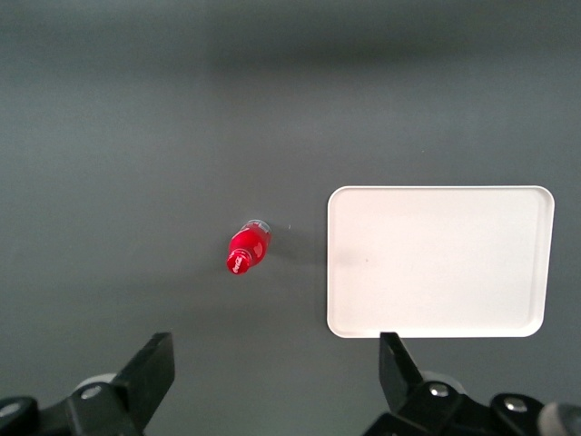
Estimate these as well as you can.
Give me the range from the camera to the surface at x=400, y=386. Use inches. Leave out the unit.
4.1
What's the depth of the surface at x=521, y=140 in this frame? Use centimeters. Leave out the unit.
58.0
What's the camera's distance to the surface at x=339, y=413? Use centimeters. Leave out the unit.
64.1
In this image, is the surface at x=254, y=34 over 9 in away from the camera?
yep
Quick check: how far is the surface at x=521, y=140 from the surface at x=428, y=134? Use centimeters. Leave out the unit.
15.7
